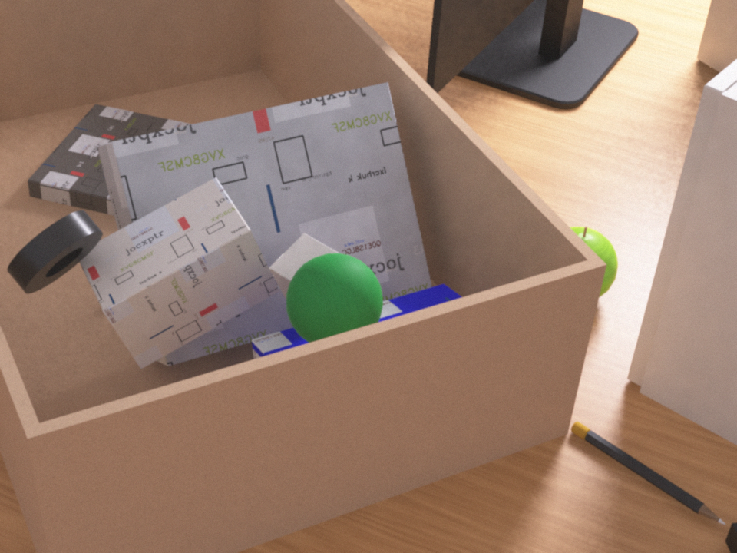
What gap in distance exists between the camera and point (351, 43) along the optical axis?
3.645ft

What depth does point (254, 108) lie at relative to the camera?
4.211ft

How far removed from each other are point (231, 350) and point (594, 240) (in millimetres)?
320

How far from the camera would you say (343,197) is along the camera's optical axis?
0.99 m

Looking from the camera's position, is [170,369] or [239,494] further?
[170,369]

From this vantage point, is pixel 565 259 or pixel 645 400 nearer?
pixel 565 259

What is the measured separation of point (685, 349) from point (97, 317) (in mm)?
476

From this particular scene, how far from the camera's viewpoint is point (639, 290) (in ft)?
3.58

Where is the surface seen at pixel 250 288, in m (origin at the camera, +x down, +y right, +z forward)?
(0.009, -0.086, 0.896)

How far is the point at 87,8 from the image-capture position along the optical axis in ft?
3.96

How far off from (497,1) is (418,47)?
0.21m

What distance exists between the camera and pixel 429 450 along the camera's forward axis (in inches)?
34.73

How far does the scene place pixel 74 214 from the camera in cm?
83.6

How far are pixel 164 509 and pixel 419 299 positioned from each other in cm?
25.3

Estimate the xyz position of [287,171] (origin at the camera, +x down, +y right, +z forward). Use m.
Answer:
(-0.083, -0.064, 0.968)

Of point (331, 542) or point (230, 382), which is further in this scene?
point (331, 542)

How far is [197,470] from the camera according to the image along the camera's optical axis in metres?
0.78
